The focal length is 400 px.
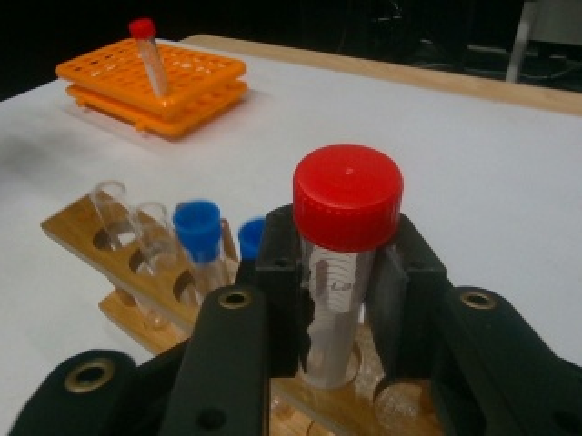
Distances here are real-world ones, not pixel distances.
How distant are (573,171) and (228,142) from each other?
1.029 feet

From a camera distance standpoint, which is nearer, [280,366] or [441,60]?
[280,366]

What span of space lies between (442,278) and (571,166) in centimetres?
32.7

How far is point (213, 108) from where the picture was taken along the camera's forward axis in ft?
1.443

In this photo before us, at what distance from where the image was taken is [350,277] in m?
0.084

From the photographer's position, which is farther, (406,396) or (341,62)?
(341,62)

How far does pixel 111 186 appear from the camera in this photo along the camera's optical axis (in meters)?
0.179

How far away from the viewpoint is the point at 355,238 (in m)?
0.077

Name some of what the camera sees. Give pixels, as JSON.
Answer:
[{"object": "red-capped tube", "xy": [346, 198]}]

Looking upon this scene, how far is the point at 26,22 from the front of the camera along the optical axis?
101.2cm

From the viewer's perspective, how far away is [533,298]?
0.770 ft

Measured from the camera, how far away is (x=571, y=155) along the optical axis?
33.3 centimetres

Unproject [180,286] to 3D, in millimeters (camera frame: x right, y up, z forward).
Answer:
(-46, -28, 165)

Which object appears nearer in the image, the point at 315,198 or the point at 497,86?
the point at 315,198

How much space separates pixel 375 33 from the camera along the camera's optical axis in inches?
69.65

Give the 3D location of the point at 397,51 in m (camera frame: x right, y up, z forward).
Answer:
(0.528, 0.826, 1.950)

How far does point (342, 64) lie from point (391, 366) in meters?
0.565

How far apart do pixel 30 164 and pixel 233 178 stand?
239mm
